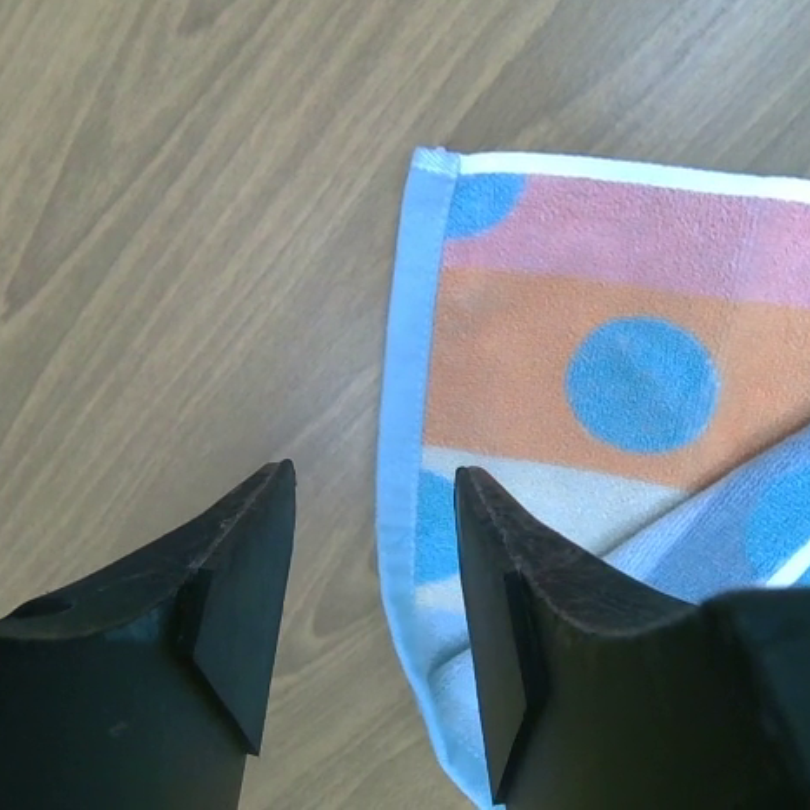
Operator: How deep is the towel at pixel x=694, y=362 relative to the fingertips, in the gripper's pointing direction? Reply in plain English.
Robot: Still 0.064 metres.
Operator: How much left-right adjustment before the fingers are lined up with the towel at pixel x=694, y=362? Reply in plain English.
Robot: I'd say 0.100 metres right.
